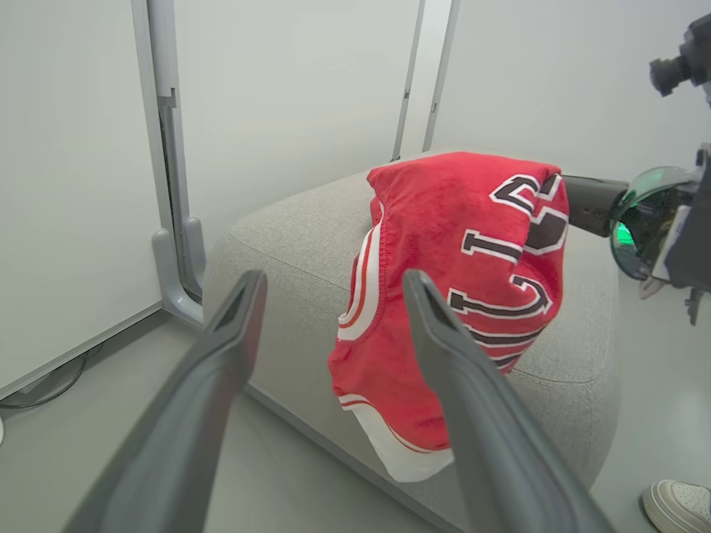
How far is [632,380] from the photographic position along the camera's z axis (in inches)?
33.65

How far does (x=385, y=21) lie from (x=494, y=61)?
39.6 centimetres

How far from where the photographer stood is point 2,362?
20.67 inches

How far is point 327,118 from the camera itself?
1.064m

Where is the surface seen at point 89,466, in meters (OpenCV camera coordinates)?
(-0.406, 0.307, 0.534)

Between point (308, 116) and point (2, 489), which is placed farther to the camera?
point (308, 116)

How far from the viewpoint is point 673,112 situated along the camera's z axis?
99.2 cm

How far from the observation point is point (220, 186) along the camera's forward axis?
80.2cm

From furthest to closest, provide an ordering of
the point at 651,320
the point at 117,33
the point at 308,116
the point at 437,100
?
the point at 437,100
the point at 651,320
the point at 308,116
the point at 117,33

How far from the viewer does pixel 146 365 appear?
2.345ft

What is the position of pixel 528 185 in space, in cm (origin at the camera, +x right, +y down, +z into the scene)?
(8.7, -4.1, 18.5)

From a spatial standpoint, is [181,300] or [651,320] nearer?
[181,300]

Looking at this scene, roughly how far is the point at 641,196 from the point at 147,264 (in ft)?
2.501

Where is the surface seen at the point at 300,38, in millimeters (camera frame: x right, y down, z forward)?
(-133, -550, 846)

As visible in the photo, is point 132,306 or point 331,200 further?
point 132,306

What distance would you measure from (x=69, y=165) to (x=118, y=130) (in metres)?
0.096

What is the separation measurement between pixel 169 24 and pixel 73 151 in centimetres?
26.5

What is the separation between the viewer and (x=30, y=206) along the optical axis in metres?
0.493

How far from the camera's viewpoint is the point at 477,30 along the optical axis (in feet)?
3.988

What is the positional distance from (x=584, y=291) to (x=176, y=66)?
727 mm

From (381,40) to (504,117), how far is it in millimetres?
502

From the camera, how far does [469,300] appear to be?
18.2 centimetres

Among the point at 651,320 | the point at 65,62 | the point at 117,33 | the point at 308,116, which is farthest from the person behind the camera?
the point at 651,320
